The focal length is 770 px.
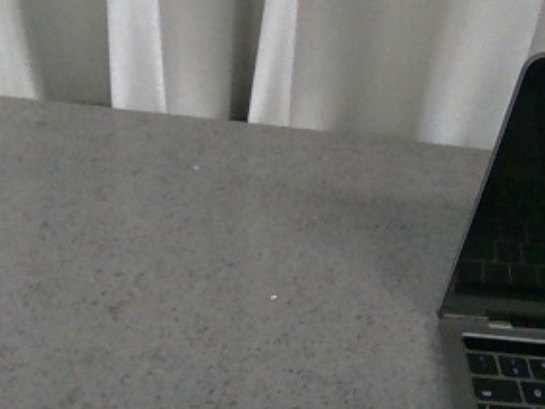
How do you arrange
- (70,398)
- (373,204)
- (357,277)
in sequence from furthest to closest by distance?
1. (373,204)
2. (357,277)
3. (70,398)

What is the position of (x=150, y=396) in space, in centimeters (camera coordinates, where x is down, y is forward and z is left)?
(10.9, 44.5, 7.0)

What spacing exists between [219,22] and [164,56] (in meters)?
0.057

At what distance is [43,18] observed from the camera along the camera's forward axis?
0.662 metres

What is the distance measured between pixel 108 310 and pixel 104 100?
28.7 centimetres

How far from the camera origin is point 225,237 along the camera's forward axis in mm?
568

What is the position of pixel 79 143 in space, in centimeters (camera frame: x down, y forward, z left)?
(-5.3, 65.6, 16.8)

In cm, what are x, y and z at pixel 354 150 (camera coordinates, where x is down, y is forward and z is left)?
(-4.8, 68.1, -7.1)

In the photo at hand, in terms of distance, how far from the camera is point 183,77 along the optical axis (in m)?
0.672

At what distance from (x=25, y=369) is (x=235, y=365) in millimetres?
124

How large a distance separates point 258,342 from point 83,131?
0.290 meters

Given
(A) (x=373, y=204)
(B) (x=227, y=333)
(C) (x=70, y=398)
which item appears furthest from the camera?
(A) (x=373, y=204)

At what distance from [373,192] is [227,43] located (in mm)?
183

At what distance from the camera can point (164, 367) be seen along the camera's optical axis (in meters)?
0.463

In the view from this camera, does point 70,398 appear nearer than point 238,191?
Yes

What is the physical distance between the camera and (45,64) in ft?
2.272

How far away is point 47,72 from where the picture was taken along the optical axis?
0.700m

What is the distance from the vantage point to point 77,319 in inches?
19.25

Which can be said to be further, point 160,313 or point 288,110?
point 288,110

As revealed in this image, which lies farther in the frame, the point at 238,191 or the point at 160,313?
the point at 238,191

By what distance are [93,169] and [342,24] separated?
241 millimetres

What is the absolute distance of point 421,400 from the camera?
461 mm

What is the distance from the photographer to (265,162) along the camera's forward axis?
25.80 inches
